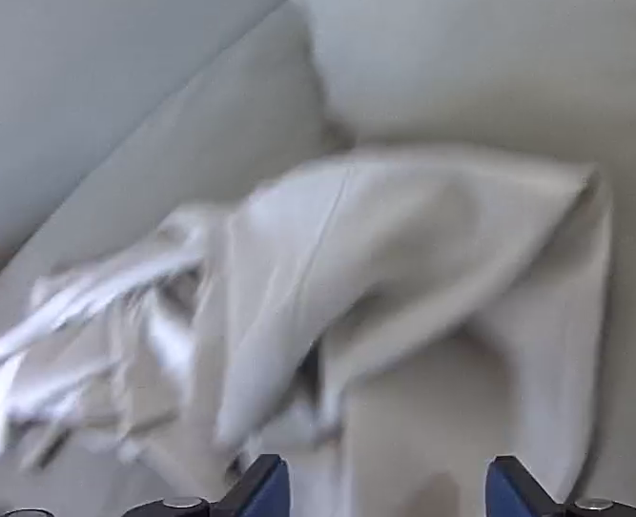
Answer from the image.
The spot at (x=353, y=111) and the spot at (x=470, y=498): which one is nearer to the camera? The spot at (x=470, y=498).
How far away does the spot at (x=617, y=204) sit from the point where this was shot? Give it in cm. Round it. About 18 cm.
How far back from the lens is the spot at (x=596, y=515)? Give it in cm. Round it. About 9 cm.
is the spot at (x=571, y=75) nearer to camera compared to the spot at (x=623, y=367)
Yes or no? No.
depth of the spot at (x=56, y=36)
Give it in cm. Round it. About 55 cm.
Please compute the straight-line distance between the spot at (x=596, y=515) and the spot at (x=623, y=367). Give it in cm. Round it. About 9 cm.
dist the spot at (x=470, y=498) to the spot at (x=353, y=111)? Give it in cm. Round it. About 21 cm.
